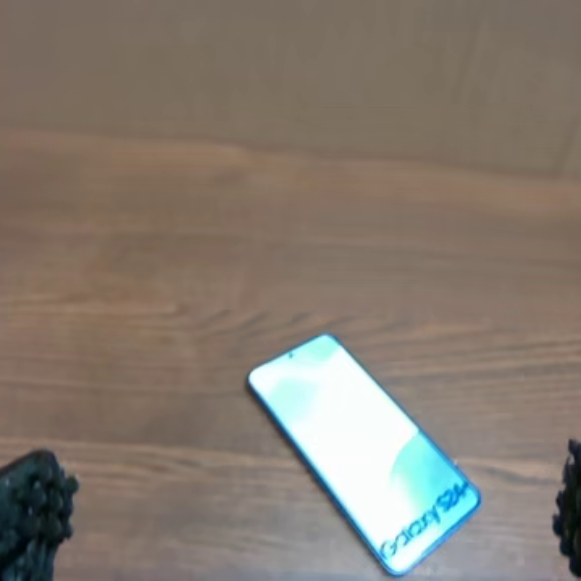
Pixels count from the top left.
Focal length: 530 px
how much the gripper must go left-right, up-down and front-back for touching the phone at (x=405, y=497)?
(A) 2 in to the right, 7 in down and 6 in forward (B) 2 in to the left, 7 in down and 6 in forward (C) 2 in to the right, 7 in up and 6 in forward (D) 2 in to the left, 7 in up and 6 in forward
(A)
